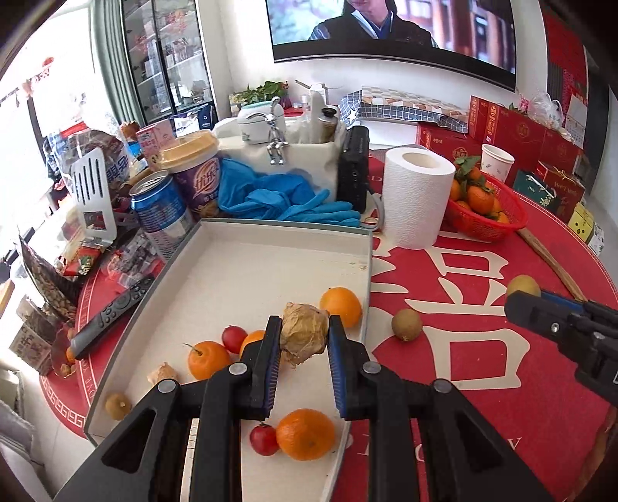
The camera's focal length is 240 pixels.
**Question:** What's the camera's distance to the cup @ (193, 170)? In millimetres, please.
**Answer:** 241 millimetres

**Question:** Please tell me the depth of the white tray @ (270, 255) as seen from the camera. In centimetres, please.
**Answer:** 26.6 centimetres

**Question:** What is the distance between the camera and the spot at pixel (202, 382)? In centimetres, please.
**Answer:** 7.4 centimetres

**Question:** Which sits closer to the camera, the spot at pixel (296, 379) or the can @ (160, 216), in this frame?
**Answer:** The spot at pixel (296, 379)

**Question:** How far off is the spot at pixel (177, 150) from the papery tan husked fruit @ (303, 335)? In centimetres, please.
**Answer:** 24.4 centimetres

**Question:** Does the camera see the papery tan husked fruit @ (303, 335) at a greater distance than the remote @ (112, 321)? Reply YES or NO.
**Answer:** NO

